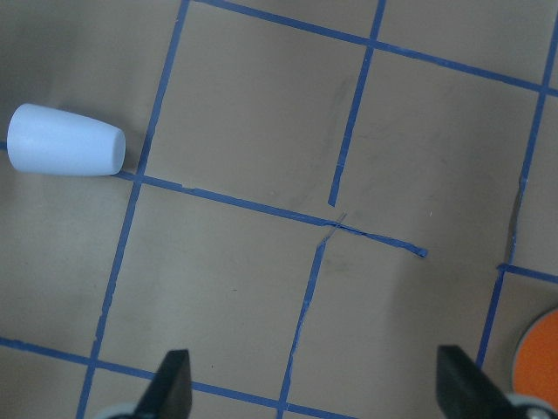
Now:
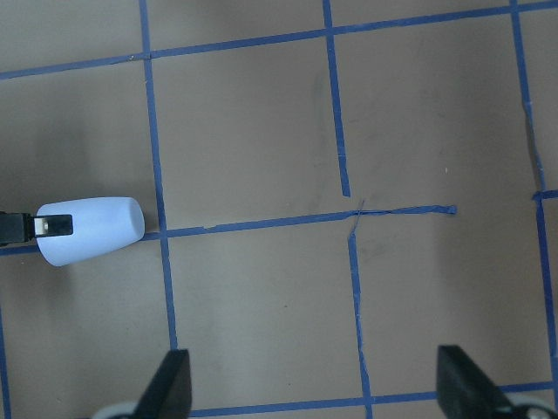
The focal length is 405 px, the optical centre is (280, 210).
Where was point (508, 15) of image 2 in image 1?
[537, 93]
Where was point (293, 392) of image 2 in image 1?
[213, 375]
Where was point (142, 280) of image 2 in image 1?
[101, 216]
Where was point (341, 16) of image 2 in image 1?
[388, 33]
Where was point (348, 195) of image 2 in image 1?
[332, 204]
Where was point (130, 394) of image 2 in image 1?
[49, 325]
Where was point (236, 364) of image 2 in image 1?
[167, 330]
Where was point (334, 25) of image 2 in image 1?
[378, 39]
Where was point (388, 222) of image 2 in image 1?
[361, 243]
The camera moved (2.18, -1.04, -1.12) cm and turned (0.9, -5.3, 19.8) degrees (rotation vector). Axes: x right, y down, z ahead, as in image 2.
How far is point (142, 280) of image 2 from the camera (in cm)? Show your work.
Match in image 1: (101, 216)
Lens distortion: small
Corrected for the turn = (101, 216) rotated by (-0.9, 5.3, -19.8) degrees = (156, 274)
Shift in x = 156 - 142 = 14 px
Pixels from centre = 156 - 280 = -124 px
Depth = (focal length × move right - pixels from centre × move ahead) / shift = (405 × 2.18 - (-124) × (-1.12)) / 14 = (882.9 - 138.88) / 14 = 744.02 / 14 = 53.1 cm
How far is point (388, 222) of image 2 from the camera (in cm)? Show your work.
Match in image 1: (361, 243)
Lens distortion: small
Corrected for the turn = (361, 243) rotated by (-0.9, 5.3, -19.8) degrees = (408, 213)
Shift in x = 408 - 388 = 20 px
Pixels from centre = 408 - 280 = 128 px
Depth = (focal length × move right - pixels from centre × move ahead) / shift = (405 × 2.18 - 128 × (-1.12)) / 20 = (882.9 - (-143.36)) / 20 = 1026.26 / 20 = 51.3 cm
